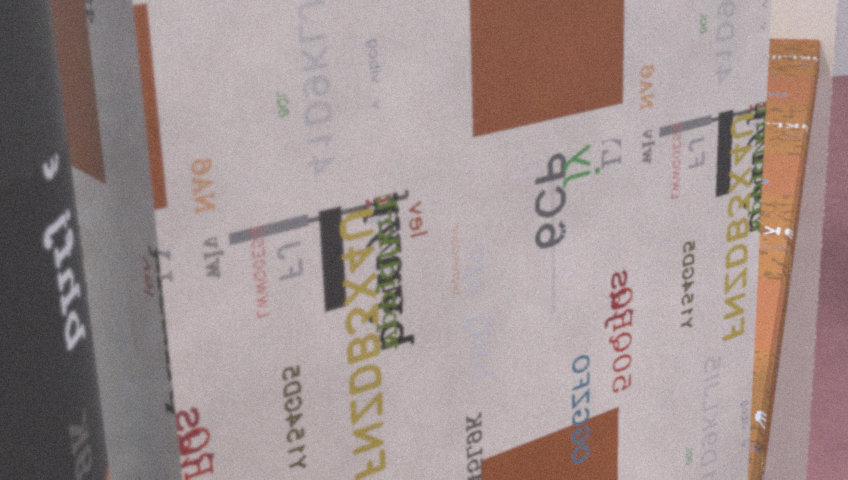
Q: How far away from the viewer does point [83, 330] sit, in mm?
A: approx. 224 mm
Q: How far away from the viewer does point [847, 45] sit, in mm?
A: approx. 4166 mm
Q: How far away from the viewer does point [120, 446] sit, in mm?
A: approx. 280 mm
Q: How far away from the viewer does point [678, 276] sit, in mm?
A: approx. 324 mm
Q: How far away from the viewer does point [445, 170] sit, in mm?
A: approx. 275 mm
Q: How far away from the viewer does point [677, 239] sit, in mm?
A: approx. 321 mm
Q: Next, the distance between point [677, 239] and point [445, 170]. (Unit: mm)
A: approx. 73 mm
